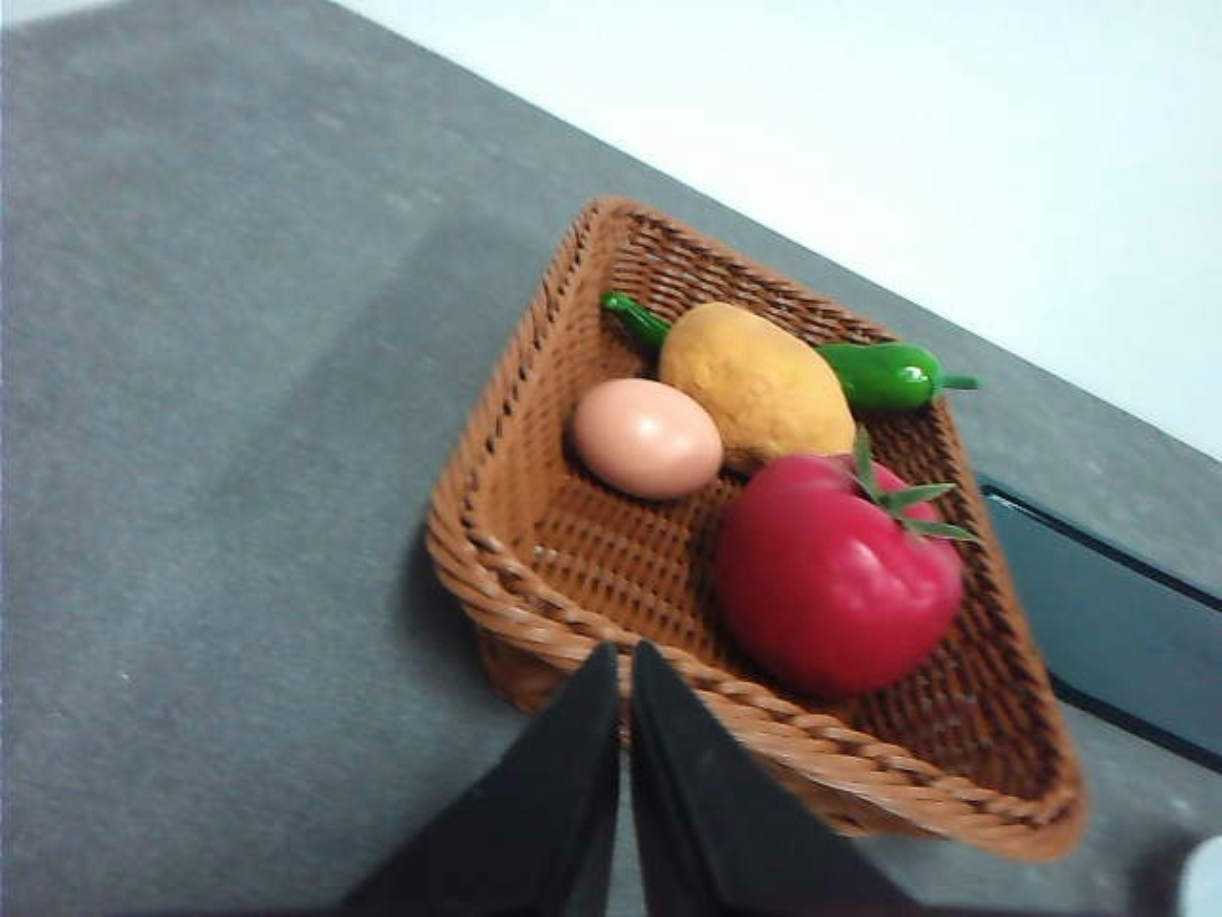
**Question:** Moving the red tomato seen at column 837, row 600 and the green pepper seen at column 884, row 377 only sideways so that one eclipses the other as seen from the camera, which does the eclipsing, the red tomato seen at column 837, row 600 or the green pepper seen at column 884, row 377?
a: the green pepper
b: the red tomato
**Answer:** b: the red tomato

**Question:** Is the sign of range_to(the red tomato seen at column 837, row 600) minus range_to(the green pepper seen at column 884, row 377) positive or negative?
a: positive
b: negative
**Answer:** b: negative

